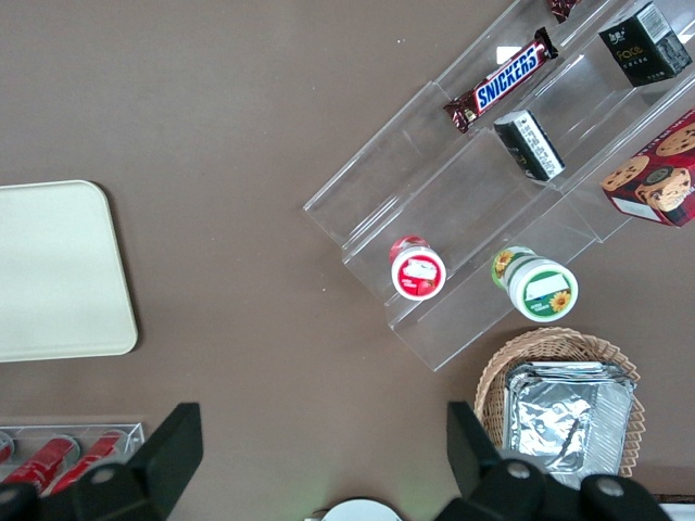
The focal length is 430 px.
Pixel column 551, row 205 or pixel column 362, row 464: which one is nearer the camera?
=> Pixel column 551, row 205.
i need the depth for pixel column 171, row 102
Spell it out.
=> Twenty-two inches.
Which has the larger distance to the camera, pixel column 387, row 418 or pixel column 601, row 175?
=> Pixel column 387, row 418.
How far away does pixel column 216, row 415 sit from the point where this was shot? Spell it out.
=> Twenty-seven inches.
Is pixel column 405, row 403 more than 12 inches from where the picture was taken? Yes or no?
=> Yes.
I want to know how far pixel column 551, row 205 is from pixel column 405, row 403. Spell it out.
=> Fourteen inches.
